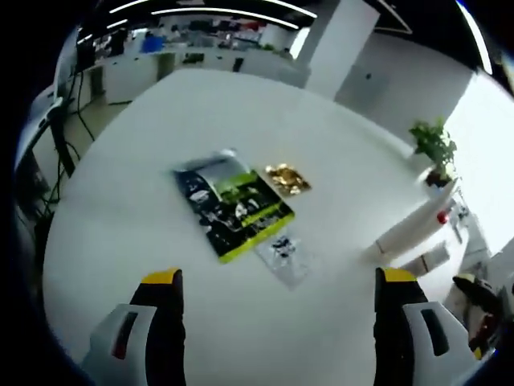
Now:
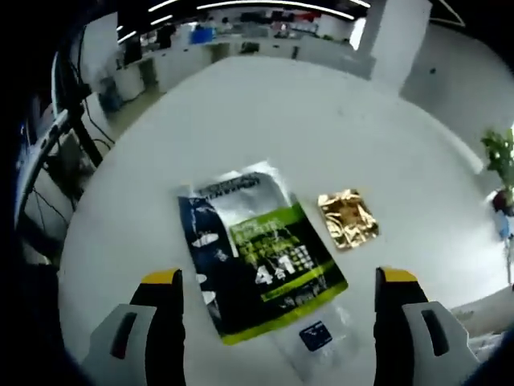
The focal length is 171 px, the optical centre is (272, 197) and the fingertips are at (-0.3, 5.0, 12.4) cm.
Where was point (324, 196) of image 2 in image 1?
[270, 167]
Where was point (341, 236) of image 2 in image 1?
[284, 188]
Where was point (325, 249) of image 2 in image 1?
[277, 195]
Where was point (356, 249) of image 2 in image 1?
[296, 196]
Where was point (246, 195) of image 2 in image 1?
[219, 167]
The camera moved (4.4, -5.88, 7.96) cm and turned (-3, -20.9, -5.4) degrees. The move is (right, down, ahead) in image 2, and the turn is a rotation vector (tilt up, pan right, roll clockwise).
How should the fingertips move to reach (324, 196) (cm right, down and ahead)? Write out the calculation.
Same point in image 1: (270, 167)
Lens distortion: small
Corrected for the turn = (270, 167) rotated by (3, 20.9, 5.4) degrees = (339, 158)
Parallax in y = 158 - 196 = -38 px
Pixels from centre = 158 - 197 = -39 px
Depth = (focal length * move down - pixels from centre * move ahead) / parallax = (171 * (-5.88) - (-39) * 7.96) / (-38) = (-1005.48 - (-310.44)) / (-38) = -695.04 / (-38) = 18.3 cm
Right of the camera ~ 5.8 cm
Down from the camera ~ -0.1 cm
From the fingertips = (right, down, depth) - fingertips = (5.8, -0.1, 18.3) - (-0.3, 5.0, 12.4) = (6.1, -5.1, 5.9) cm
Between the fingers? no
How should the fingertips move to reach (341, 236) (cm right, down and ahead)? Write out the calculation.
Same point in image 1: (284, 188)
Lens distortion: too large to triangulate
Estimated depth ~ 15.6 cm
Right of the camera ~ 6.8 cm
Down from the camera ~ 3.9 cm
From the fingertips = (right, down, depth) - fingertips = (6.8, 3.9, 15.6) - (-0.3, 5.0, 12.4) = (7.1, -1.1, 3.2) cm
Between the fingers? no
